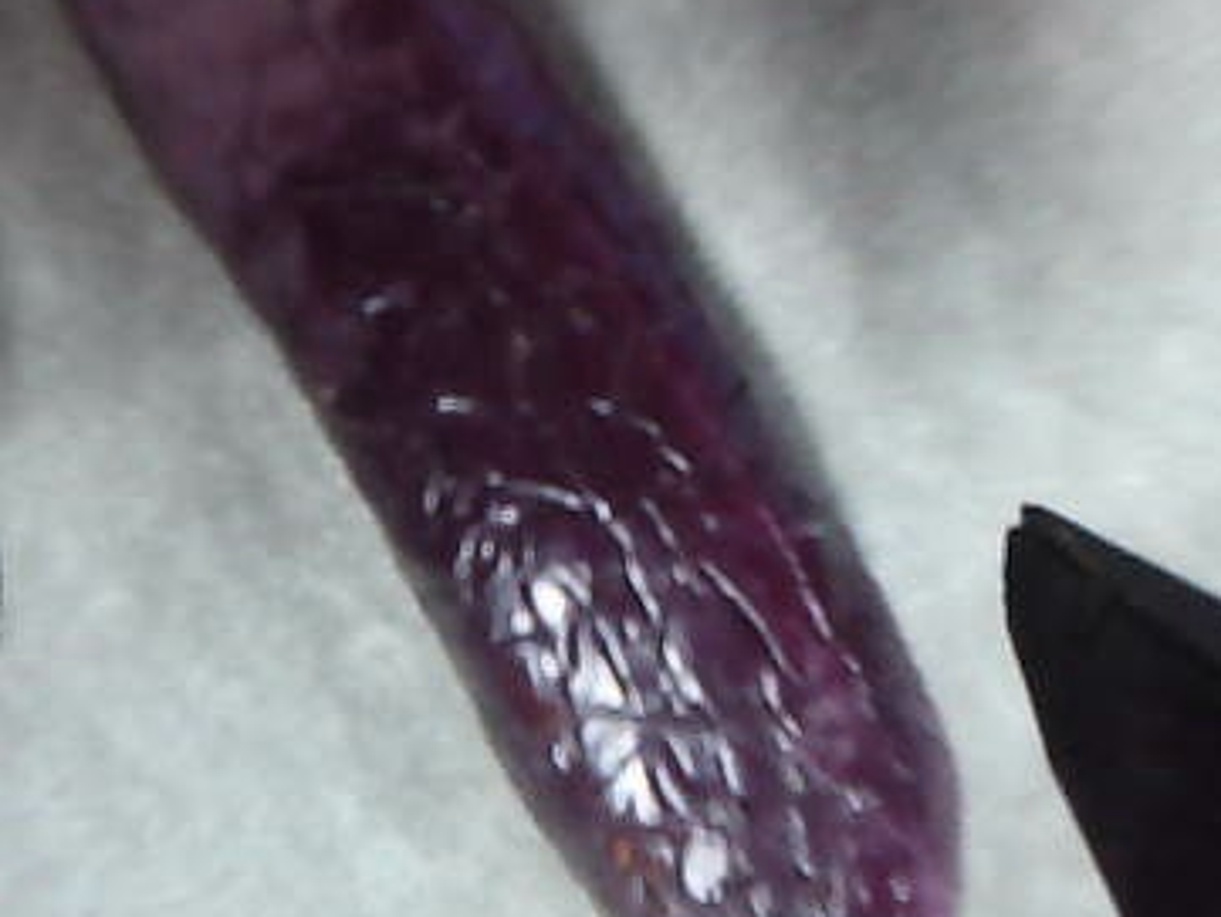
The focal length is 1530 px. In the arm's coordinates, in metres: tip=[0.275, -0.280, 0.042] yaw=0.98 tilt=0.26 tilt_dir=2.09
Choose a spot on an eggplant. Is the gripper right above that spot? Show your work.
Eggplant: pixel (485, 428)
Where the gripper would land: (508, 566)
Error right in the picture ≈ -0.003 m
Error up in the picture ≈ 0.014 m
Picture right, in the arm's axes = (cos(yaw), sin(yaw)) = (cos(0.98), sin(0.98)) = (0.557, 0.830)
Picture up, in the arm's axes = (-sin(yaw), cos(yaw)) = (-0.830, 0.557)
Move = error right × picture right + error up × picture up = -0.003 × (0.557, 0.830) + 0.014 × (-0.830, 0.557) = (-0.013, 0.005) m
Goal = tip + move = (0.275, -0.280) + (-0.013, 0.005) = (0.262, -0.275) m
Distance to move = √((-0.013)² + 0.005²) = 0.014 m
Lined up (within 0.02 m)? 0.014 < 0.02, so yes
